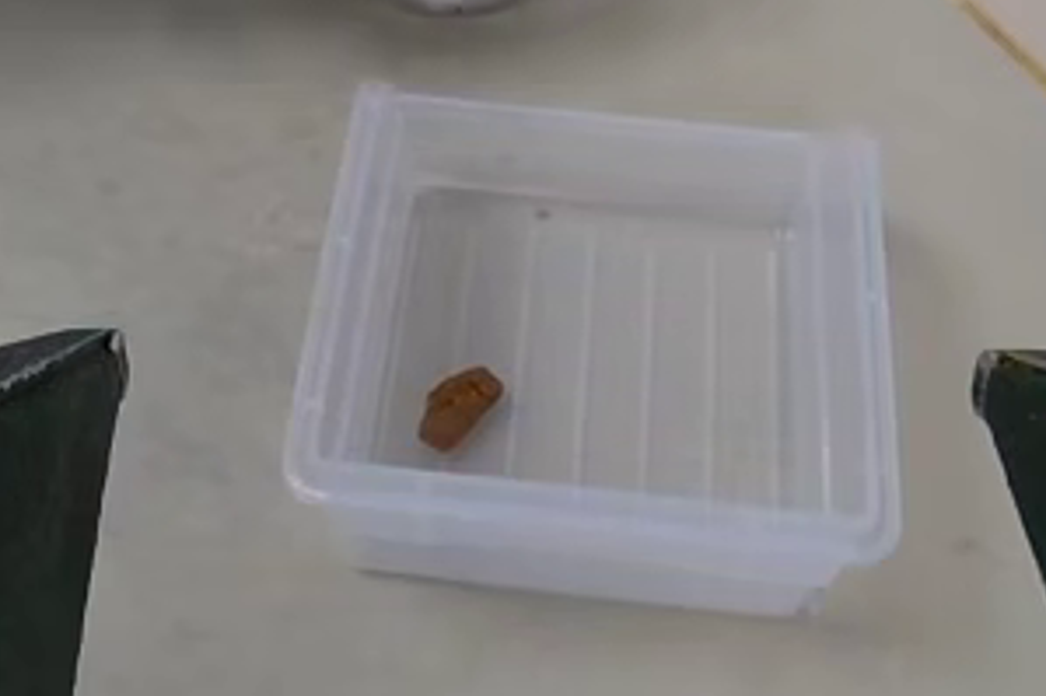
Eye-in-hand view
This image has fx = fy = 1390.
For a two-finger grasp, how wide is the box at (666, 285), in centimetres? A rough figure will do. I'd say 11 centimetres.
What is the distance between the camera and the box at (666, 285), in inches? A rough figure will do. Around 12 inches.
